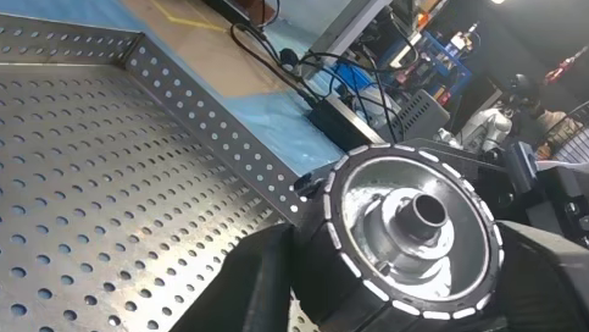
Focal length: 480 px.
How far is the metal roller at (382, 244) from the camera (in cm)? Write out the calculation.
Actual span ≈ 3.7 cm
Edge pixels: (321, 183), (458, 320)
Span in the image = √((458 − 321)² + (320 − 183)²) = 194 px
Distance = focal length × actual span / span in the image = 480 × 3.7 / 194 = 9.2 cm
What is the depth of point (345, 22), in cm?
98.0
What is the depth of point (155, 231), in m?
0.305
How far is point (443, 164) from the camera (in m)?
0.120
